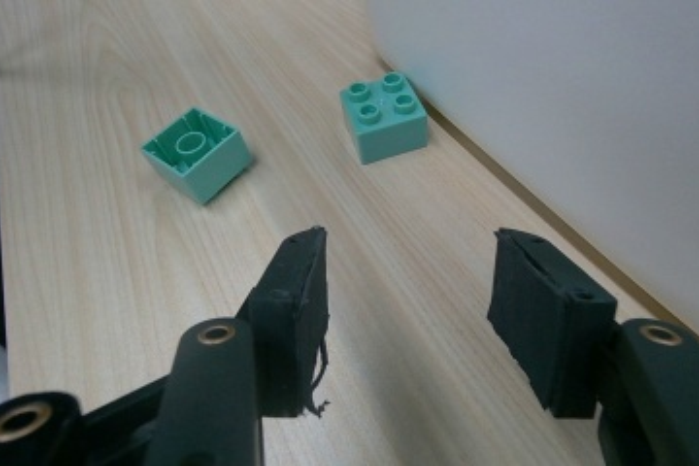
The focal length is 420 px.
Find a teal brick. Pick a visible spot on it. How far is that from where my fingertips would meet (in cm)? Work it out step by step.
Where the fingertips would meet: pixel (407, 257), depth ≈ 11.2 cm
Teal brick: pixel (385, 111), depth ≈ 18.3 cm
Ahead = object depth − fingertip depth = 18.3 − 11.2 = 7.1 cm
Right of the fingertips ≈ -0.4 cm
Down from the fingertips ≈ -5.9 cm
Total distance = √(ahead² + right² + down²) = √(7.1² + (-0.4)² + (-5.9)²) = 9.2 cm
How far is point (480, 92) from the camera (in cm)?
15.5
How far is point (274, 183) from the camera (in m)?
0.191
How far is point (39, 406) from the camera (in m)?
0.056
